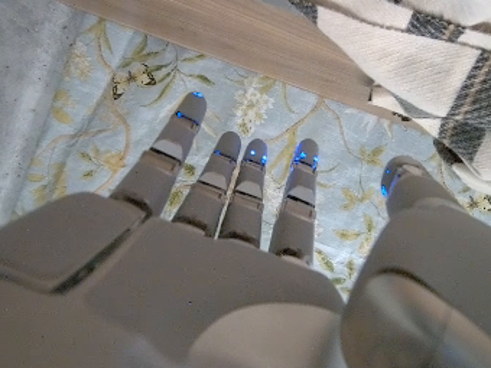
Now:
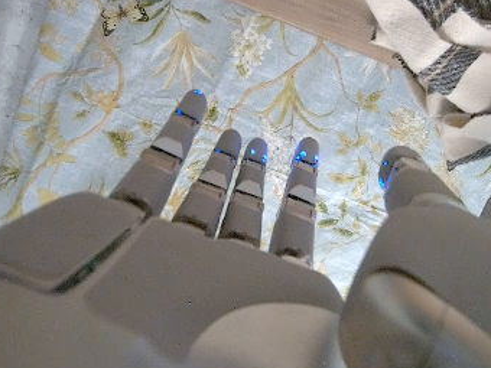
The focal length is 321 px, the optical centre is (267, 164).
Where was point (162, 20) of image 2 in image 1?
[169, 84]
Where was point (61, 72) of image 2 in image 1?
[71, 134]
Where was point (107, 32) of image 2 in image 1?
[116, 96]
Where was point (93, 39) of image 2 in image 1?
[103, 102]
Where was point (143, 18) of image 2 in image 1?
[151, 82]
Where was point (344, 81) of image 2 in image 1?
[346, 137]
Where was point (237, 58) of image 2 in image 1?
[240, 117]
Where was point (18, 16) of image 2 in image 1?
[35, 83]
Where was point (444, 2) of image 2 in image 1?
moved
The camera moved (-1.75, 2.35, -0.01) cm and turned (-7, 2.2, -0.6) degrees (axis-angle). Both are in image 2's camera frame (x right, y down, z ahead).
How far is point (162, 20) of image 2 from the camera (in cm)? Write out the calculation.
In image 1: (169, 84)
Lens distortion: small, but non-square pixels can throw off triangulation
Depth by eye ~ 57.1 cm
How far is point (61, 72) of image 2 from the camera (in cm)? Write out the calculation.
In image 1: (71, 134)
Lens distortion: small, but non-square pixels can throw off triangulation
Depth by eye ~ 56.7 cm
